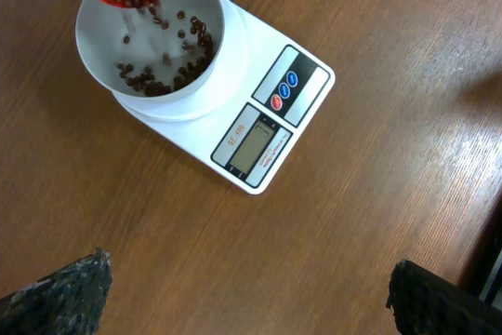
How would the gripper need to translate, in its own coordinates, for its tips to touch the white bowl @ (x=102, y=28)? 13.4 centimeters left, 6.7 centimeters up and 21.9 centimeters forward
How far am I from the grey LCD display, measured at the fingertips? 21.5 centimeters
sideways offset the scale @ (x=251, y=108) vs gripper 0.3 centimeters left
How far is it, along the gripper's heading, from the fingertips to the scale? 22.3 centimeters
